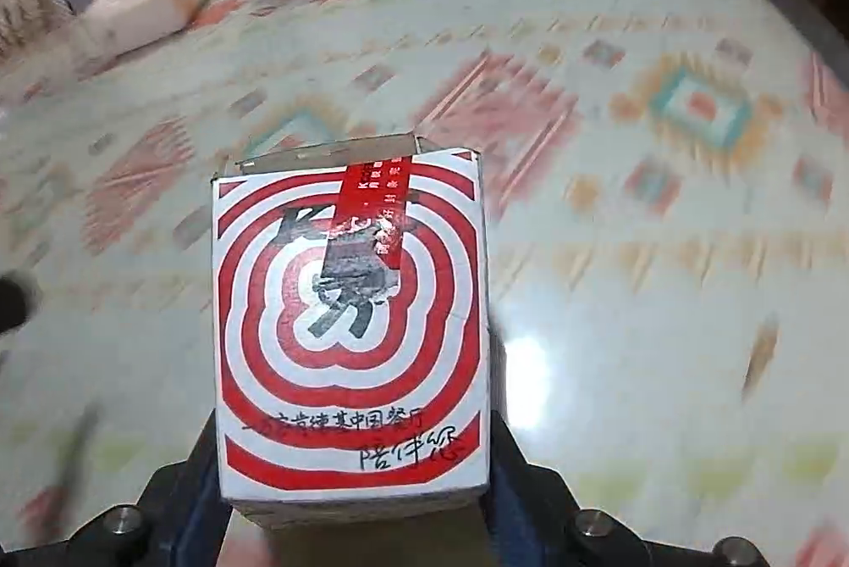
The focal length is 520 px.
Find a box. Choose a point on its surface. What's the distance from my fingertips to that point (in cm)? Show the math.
Where the fingertips would meet: pixel (357, 427), depth ≈ 12.9 cm
Box: pixel (350, 305), depth ≈ 9.6 cm
Forward = object depth − fingertip depth = 9.6 − 12.9 = -3.3 cm
Right of the fingertips ≈ -0.2 cm
Down from the fingertips ≈ -3.3 cm
Straight-line distance = √(forward² + right² + down²) = √((-3.3)² + (-0.2)² + (-3.3)²) = 4.7 cm
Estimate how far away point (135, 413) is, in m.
0.170
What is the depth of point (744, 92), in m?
0.168
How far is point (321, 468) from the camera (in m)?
0.087
